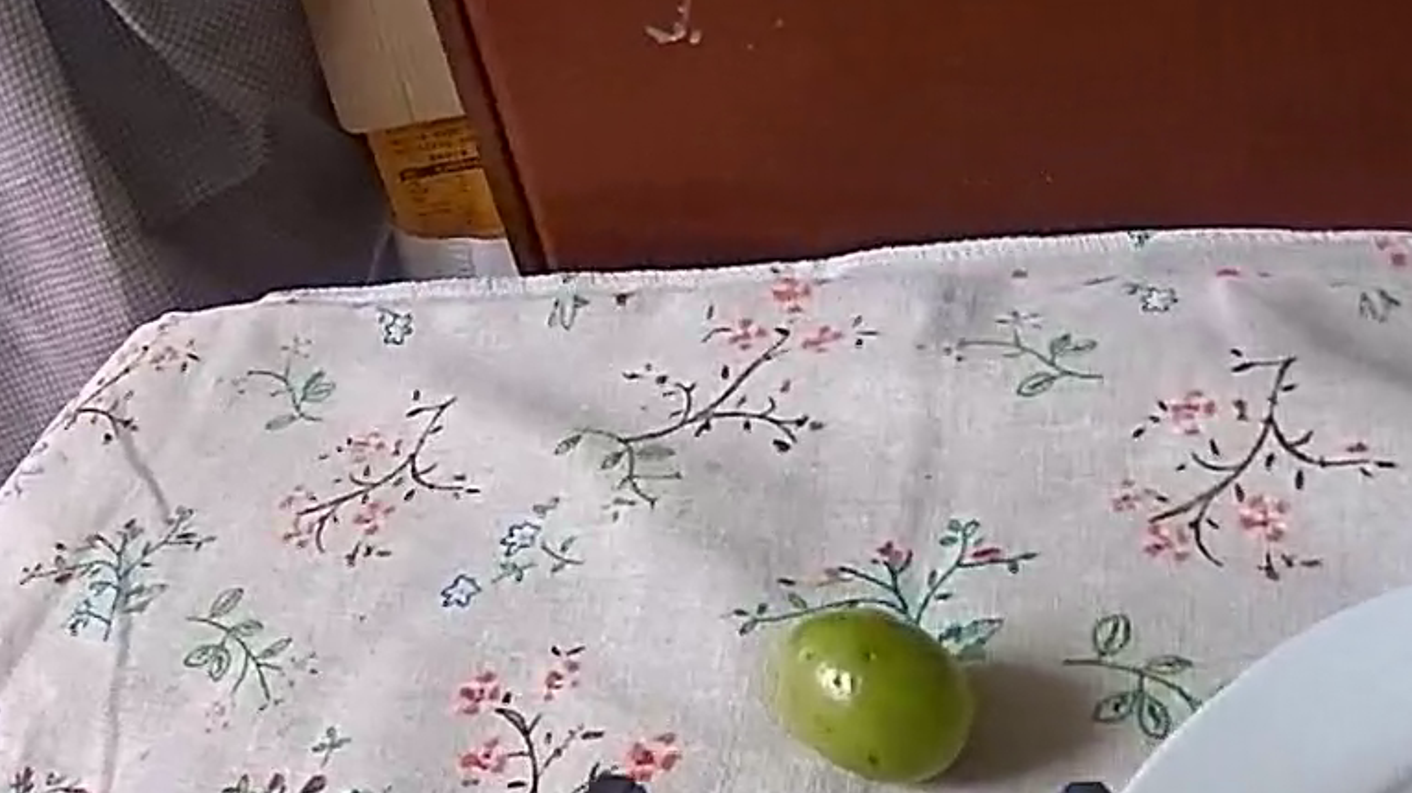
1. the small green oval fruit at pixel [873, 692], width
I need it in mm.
38mm
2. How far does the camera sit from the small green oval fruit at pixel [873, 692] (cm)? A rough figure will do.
22cm
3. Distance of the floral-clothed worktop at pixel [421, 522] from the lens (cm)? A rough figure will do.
31cm
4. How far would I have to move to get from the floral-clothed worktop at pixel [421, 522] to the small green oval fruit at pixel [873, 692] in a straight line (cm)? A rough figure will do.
14cm
